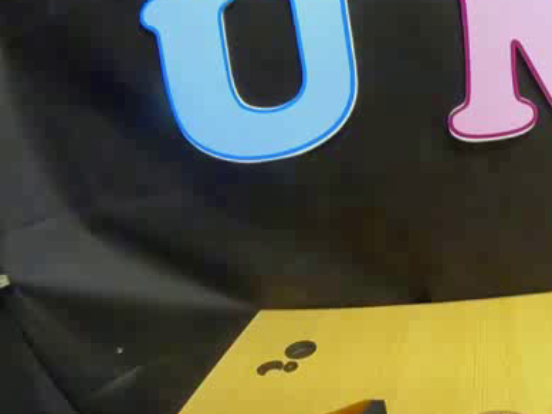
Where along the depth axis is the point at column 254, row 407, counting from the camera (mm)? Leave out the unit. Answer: 613
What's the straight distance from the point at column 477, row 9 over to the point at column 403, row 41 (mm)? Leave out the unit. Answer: 107
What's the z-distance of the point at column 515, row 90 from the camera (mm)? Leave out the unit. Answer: 511
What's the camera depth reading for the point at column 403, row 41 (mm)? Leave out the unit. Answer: 541
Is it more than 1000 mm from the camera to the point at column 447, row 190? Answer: No.
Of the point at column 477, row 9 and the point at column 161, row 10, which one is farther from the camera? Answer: point at column 161, row 10
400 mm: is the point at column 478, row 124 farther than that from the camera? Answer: Yes.
